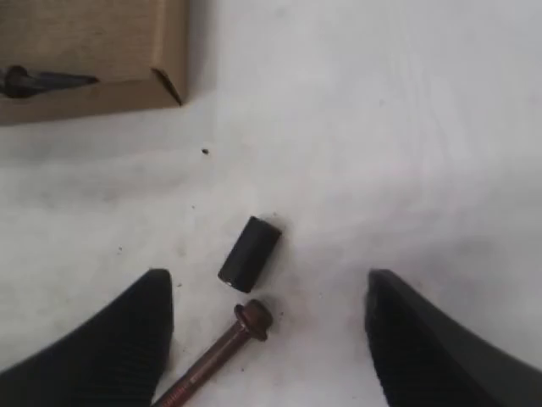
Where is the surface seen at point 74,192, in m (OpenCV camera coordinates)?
(-0.112, 0.005, 0.240)

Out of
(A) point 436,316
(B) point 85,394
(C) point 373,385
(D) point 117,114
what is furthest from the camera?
(D) point 117,114

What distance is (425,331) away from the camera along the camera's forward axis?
0.085m

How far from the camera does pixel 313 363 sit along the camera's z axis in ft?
0.632

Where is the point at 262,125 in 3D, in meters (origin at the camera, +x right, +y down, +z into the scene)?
(-0.005, -0.033, 0.234)

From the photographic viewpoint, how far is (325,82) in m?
0.235

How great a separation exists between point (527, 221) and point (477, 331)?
0.056m

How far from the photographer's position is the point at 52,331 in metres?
0.218

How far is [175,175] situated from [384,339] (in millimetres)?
158

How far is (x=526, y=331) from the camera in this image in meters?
0.182

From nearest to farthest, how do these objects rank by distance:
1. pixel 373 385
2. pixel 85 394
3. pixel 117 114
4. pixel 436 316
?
1. pixel 85 394
2. pixel 436 316
3. pixel 373 385
4. pixel 117 114

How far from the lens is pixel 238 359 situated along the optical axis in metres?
0.199

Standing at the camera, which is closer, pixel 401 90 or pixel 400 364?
pixel 400 364

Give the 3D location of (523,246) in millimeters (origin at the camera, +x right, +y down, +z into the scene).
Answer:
(116, 28, 193)

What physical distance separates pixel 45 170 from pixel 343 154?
174mm

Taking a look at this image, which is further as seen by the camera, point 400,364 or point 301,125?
point 301,125

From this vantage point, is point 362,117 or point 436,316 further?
point 362,117

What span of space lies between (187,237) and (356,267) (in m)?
0.088

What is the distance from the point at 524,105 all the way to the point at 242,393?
0.198 m

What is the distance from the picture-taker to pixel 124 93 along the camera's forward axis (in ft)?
0.713

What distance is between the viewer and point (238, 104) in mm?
240

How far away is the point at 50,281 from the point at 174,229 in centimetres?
7.3

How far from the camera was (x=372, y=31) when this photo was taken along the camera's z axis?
241 mm
